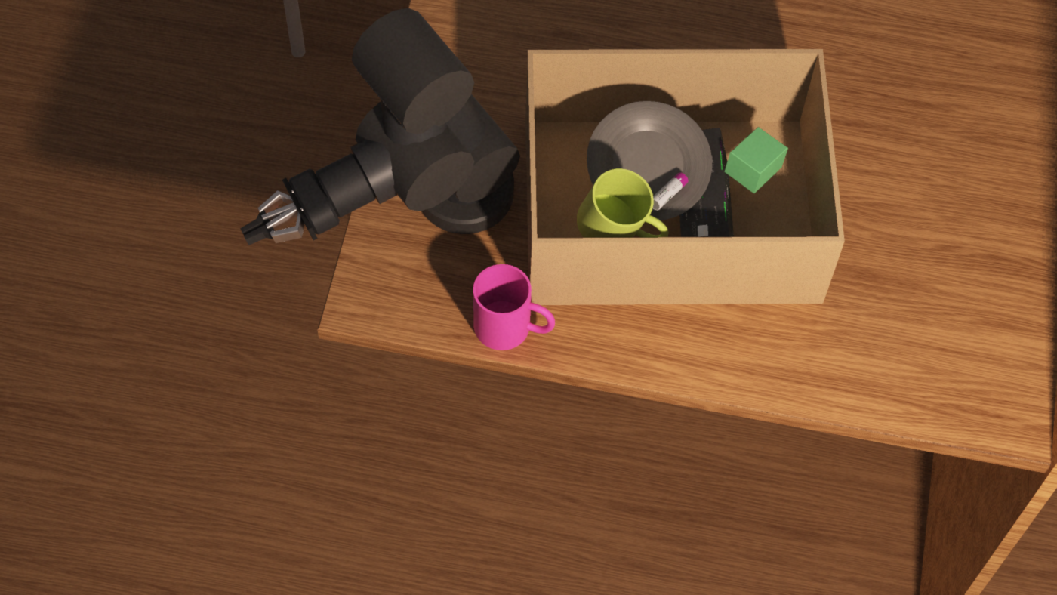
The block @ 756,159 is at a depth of 8 ft.
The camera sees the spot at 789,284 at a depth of 8 ft.
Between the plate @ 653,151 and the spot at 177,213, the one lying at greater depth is the spot at 177,213.
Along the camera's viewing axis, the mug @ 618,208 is 8 ft out.
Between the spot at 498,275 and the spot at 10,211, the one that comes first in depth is the spot at 498,275.
